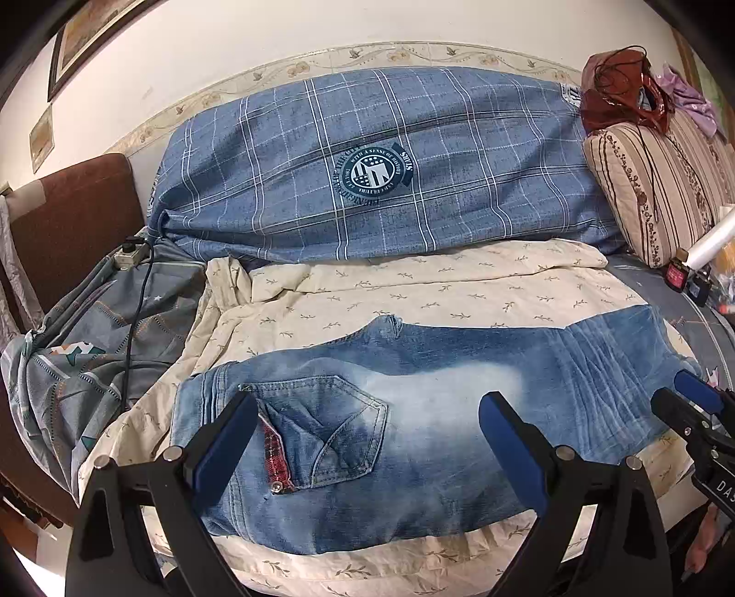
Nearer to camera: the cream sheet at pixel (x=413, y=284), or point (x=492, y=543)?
point (x=492, y=543)
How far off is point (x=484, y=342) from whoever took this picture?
Maybe 11.0 inches.
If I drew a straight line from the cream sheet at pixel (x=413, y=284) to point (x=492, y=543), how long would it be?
About 14.7 inches, straight-line.
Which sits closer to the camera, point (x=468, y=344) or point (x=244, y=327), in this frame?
Point (x=468, y=344) is closer.
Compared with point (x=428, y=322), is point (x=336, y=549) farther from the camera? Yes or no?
no
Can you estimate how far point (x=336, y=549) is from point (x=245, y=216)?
It's about 21.7 inches.
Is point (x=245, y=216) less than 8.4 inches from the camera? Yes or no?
no
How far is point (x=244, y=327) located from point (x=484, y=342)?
About 14.0 inches, straight-line.
